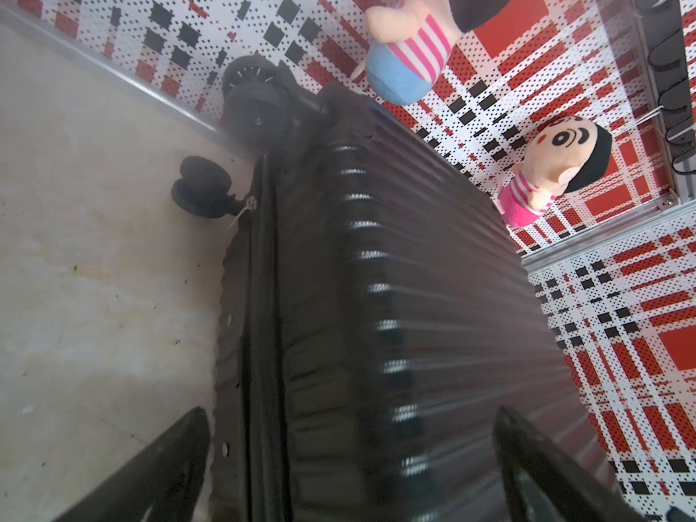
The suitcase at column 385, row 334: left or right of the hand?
right
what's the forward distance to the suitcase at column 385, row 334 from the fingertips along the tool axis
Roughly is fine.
6 centimeters
